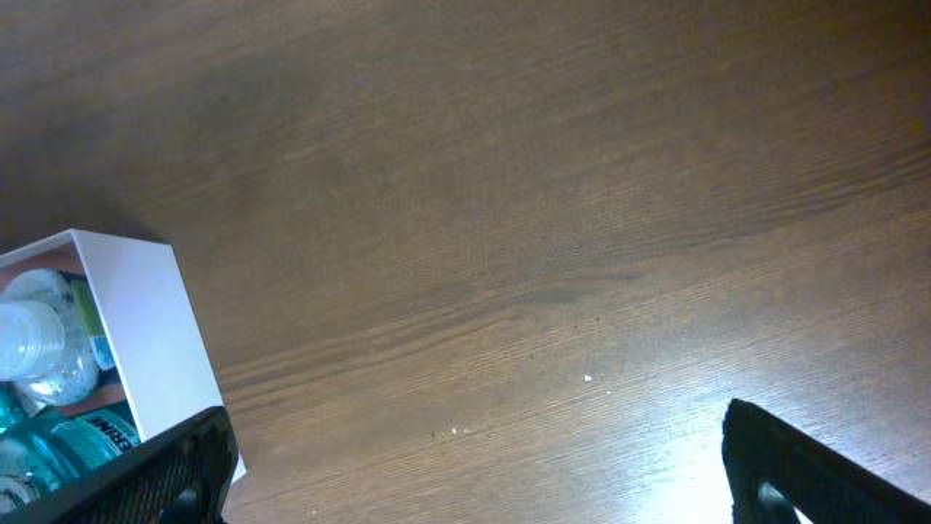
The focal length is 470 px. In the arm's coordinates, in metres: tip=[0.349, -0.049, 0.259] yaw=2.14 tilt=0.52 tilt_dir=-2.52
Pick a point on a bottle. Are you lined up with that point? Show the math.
Bottle: pixel (50, 357)
Going straight down, the gripper lands at: (473, 339)
Error right in the picture ≈ -0.232 m
Error up in the picture ≈ -0.005 m
Picture right, in the arm's axes = (cos(yaw), sin(yaw)) = (cos(2.14), sin(2.14)) = (-0.539, 0.842)
Picture up, in the arm's axes = (-sin(yaw), cos(yaw)) = (-0.842, -0.539)
Move = error right * picture right + error up * picture up = -0.232 * (-0.539, 0.842) + (-0.005) * (-0.842, -0.539) = (0.129, -0.193) m
New position = tip + move = (0.349, -0.049) + (0.129, -0.193) = (0.478, -0.242) m
Length of the move = sqrt(0.129^2 + (-0.193)^2) = 0.232 m
Lined up (within 0.02 m)? 0.232 >= 0.02, so no
